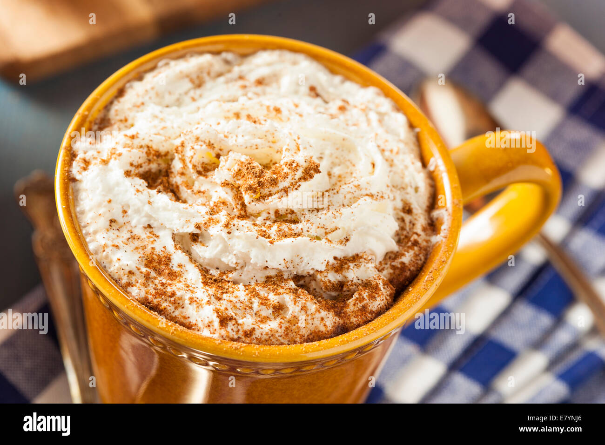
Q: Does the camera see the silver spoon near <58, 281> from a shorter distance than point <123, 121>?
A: no
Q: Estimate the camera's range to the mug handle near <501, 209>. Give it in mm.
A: 229 mm or so.
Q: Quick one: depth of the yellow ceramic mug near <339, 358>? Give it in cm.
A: Roughly 17.7 cm.
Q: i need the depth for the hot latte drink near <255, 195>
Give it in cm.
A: 18.6 cm, roughly.
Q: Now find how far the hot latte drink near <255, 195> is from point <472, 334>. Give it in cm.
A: It comes to 11.5 cm.
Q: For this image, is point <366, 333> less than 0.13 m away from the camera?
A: no
